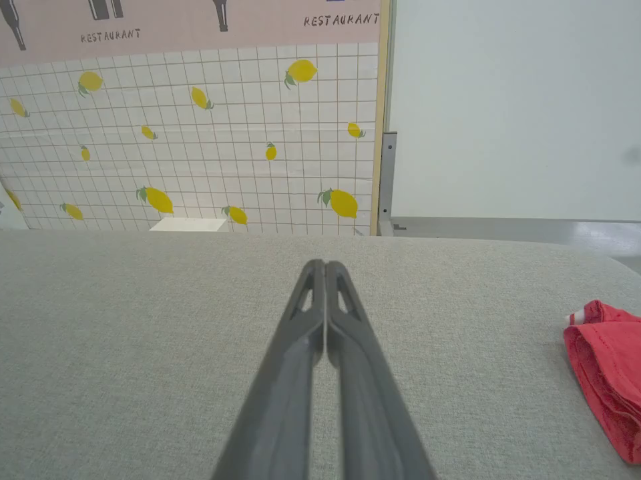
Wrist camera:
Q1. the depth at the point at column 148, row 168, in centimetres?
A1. About 102 cm.

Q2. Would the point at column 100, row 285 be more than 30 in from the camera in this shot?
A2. No.

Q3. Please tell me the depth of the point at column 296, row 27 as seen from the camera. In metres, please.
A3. About 0.78 m.

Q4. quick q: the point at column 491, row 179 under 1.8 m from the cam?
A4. Yes.

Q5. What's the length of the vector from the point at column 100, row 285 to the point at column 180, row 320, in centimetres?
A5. About 14 cm.

